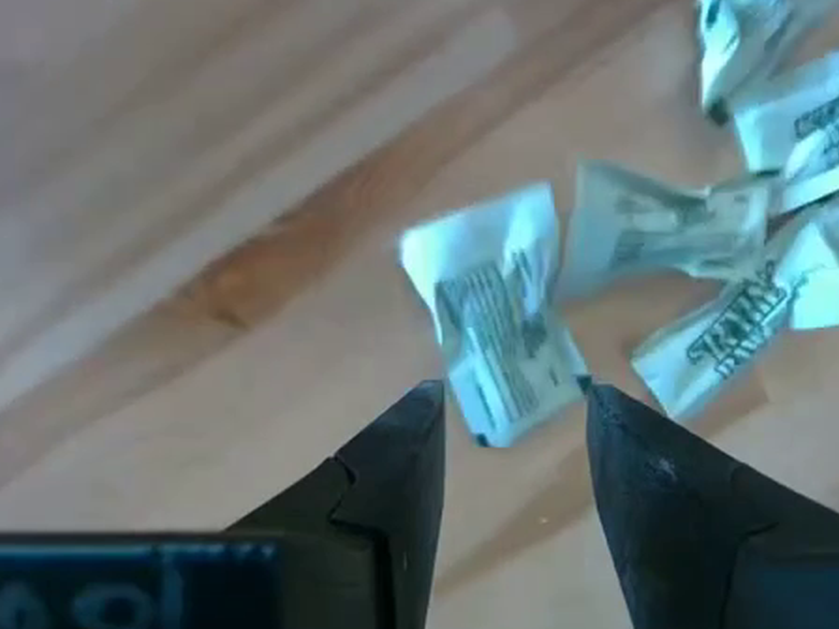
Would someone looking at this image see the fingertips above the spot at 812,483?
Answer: Yes.
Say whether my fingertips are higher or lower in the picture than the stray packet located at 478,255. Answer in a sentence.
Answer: The fingertips are lower in the picture.
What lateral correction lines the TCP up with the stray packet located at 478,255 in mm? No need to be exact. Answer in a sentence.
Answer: To line the gripper up with the stray packet located at 478,255, it needs to move 8 mm left.
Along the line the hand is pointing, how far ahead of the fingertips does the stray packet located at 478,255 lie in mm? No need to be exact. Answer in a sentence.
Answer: The gripper's remaining advance to be level with the stray packet located at 478,255 is 30 mm.
